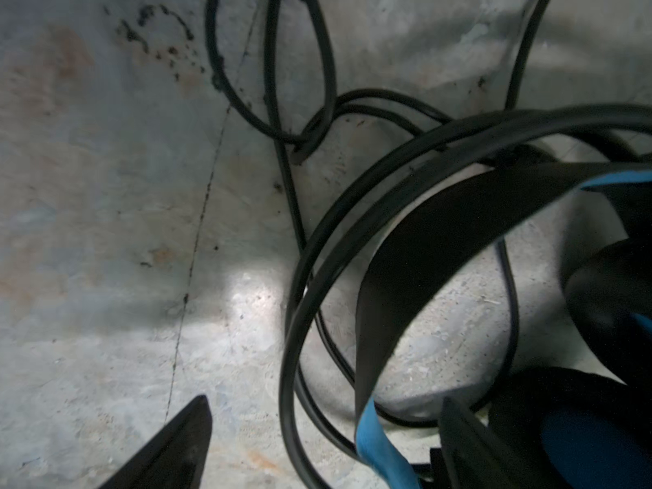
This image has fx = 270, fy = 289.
Looking at the spot at <593, 308> and the spot at <209, 258>, the camera sits closer to the spot at <209, 258>.
Between the spot at <578, 464> and the spot at <580, 390>, the one closer to the camera is the spot at <578, 464>.
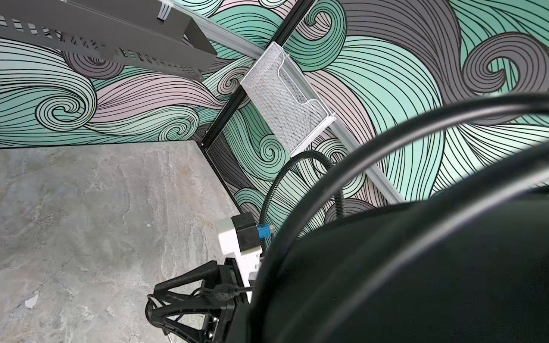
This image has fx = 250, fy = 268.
Looking at the spot at <501, 107> and the spot at <161, 56>, the camera sits closer to the spot at <501, 107>.
Between the spot at <239, 234> and the spot at <192, 236>, the one closer to the camera is the spot at <239, 234>.
